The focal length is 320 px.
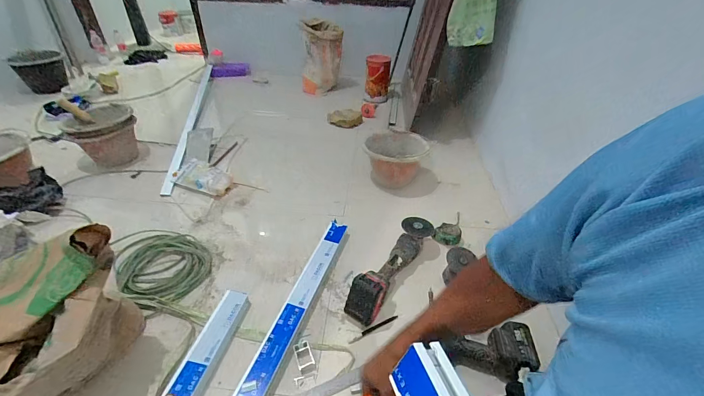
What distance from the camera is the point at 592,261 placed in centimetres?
24.4

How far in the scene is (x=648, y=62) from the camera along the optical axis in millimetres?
1167

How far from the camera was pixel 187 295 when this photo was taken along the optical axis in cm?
88.2

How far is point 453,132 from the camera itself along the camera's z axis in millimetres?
1577

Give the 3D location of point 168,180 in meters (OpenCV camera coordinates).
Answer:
(-0.709, -0.068, 1.255)

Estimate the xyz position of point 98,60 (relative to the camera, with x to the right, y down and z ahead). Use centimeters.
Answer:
(-175.3, -94.7, 224.2)

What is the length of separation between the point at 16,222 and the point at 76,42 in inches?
77.17

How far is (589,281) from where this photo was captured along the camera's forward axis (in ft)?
0.81

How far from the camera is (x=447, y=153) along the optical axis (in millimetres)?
1237

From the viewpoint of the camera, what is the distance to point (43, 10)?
1.96 metres

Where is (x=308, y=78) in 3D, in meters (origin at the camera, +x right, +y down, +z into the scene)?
(-0.280, -0.773, 2.102)

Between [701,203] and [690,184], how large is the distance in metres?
0.01

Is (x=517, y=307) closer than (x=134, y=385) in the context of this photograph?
Yes

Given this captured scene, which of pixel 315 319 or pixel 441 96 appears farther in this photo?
pixel 441 96

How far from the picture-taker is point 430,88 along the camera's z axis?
138.0cm

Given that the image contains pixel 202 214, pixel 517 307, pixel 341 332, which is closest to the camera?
pixel 517 307

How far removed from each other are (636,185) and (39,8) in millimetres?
2916

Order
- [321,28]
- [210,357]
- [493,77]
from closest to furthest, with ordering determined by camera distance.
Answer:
1. [210,357]
2. [493,77]
3. [321,28]

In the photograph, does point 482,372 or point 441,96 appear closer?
point 482,372

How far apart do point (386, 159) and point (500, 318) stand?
76.2 centimetres

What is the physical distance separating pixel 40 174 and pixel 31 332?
2.618 feet

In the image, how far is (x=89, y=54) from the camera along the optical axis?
219.6 centimetres

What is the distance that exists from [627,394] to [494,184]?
1239 mm
